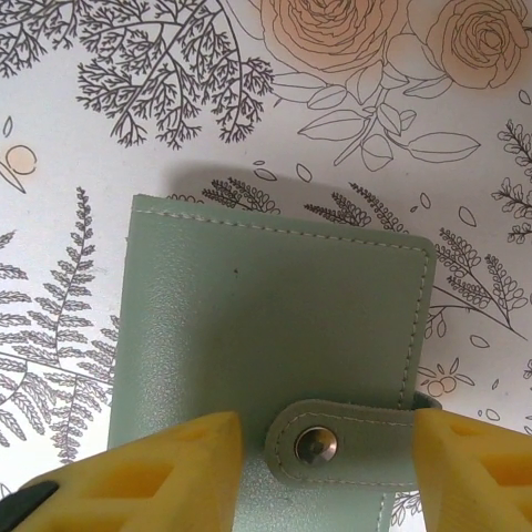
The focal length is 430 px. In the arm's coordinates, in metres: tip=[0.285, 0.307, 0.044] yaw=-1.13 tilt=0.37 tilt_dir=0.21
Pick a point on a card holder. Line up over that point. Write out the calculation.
Card holder: pixel (264, 316)
Where the gripper would land: (326, 425)
Error right in the image ≈ -0.013 m
Error up in the image ≈ 0.024 m
Image right, in the arm's axes = (cos(yaw), sin(yaw)) = (cos(-1.13), sin(-1.13)) = (0.427, -0.904)
Image up, in the arm's axes = (-sin(yaw), cos(yaw)) = (0.904, 0.427)
Move = error right · image right + error up · image up = -0.013 · (0.427, -0.904) + 0.024 · (0.904, 0.427) = (0.016, 0.022) m
Target = tip + move = (0.285, 0.307) + (0.016, 0.022) = (0.301, 0.329) m
Distance to move = √(0.016² + 0.022²) = 0.027 m
Lined up already (within 0.02 m)? 0.027 ≥ 0.02, so no
